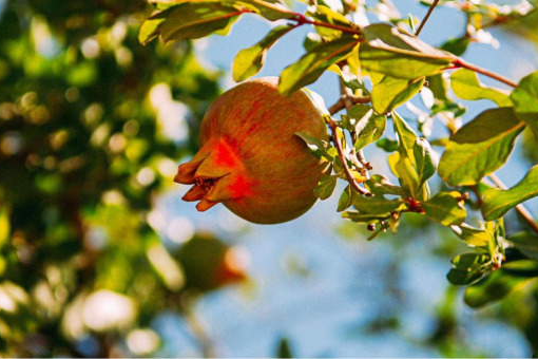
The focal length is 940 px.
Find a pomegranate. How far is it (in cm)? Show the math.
Position in the image: (256, 154)
Edge pixels: (226, 206), (298, 91)
Apparent span = √((298 - 226)² + (206 - 91)²) = 136 px
True span ≈ 7.5 cm
Distance from the camera = focal length × true span / apparent span = 940 × 7.5 / 136 = 51.8 cm
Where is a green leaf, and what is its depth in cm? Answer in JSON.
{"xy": [536, 185], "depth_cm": 46.9}
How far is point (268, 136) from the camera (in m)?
0.508
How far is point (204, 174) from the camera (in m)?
0.532
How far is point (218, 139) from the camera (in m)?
0.532
